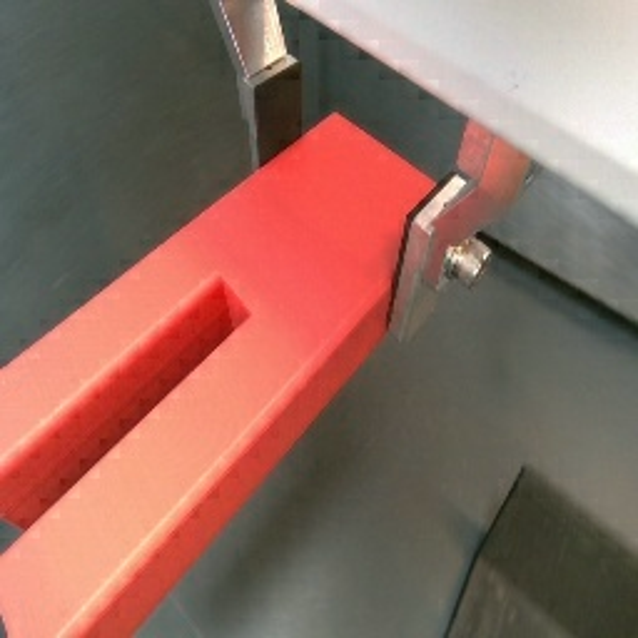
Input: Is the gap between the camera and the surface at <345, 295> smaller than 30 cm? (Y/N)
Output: Y
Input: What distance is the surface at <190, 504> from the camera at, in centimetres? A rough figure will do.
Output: 10 cm
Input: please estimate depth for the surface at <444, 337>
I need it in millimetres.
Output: 249 mm
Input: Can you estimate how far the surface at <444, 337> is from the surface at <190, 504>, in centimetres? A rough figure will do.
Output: 19 cm
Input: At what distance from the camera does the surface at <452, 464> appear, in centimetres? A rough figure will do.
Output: 21 cm
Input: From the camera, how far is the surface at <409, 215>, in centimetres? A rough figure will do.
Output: 12 cm
